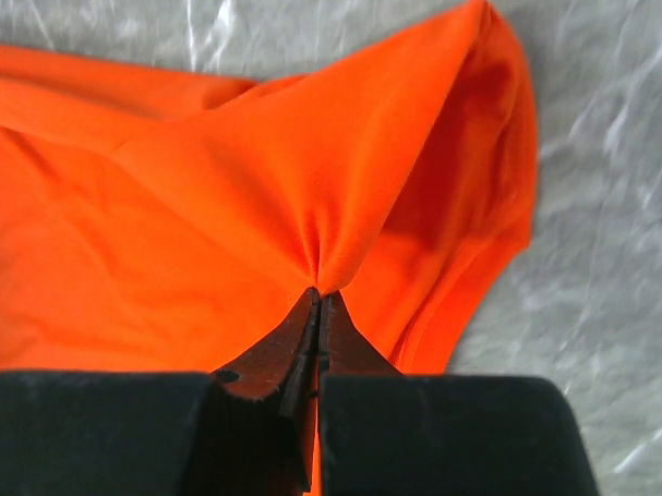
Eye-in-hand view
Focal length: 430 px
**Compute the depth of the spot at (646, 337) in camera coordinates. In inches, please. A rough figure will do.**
It's about 8 inches away.

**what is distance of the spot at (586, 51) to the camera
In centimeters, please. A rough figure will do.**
19 centimeters or so.

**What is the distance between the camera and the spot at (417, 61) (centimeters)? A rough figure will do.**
18 centimeters.

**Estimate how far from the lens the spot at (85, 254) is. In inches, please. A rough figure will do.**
About 14 inches.

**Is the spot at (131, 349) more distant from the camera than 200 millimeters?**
yes

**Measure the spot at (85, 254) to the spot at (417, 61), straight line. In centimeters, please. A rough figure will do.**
Looks like 31 centimeters.

